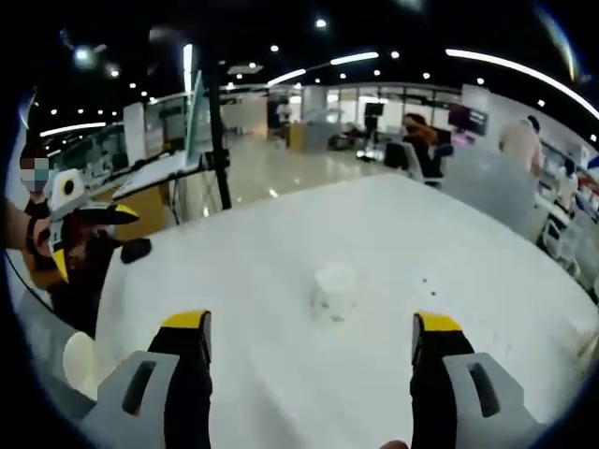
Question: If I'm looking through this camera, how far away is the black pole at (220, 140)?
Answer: 21.2 inches

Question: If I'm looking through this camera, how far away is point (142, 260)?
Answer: 12.9 inches

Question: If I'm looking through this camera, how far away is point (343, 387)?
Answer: 6.7 inches

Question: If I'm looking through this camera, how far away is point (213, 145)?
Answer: 21.0 inches

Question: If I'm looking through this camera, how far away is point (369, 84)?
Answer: 187.0 inches

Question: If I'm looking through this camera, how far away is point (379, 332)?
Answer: 9.2 inches

